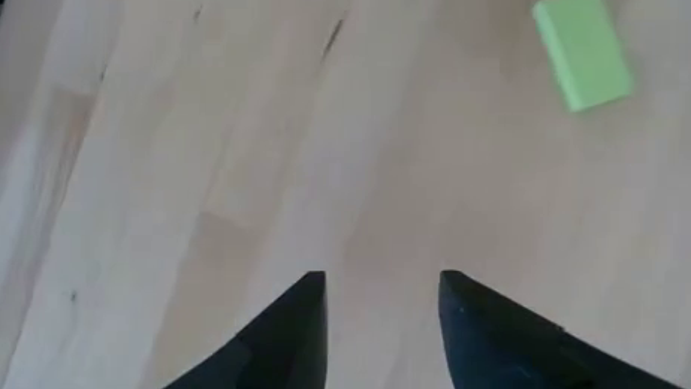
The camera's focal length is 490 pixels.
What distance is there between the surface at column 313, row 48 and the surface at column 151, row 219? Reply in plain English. It's about 0.146 m.
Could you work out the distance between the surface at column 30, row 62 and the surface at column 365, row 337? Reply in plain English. Approximately 0.291 m.
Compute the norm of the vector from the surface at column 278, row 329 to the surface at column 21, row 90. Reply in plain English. Approximately 0.346 m.
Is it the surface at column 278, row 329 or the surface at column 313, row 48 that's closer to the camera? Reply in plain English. Going with the surface at column 278, row 329.
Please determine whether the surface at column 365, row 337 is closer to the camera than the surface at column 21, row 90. yes
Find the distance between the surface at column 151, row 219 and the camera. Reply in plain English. 0.305 m.
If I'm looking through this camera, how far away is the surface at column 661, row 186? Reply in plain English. Looks like 0.248 m.
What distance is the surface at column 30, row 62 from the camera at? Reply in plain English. 0.332 m.
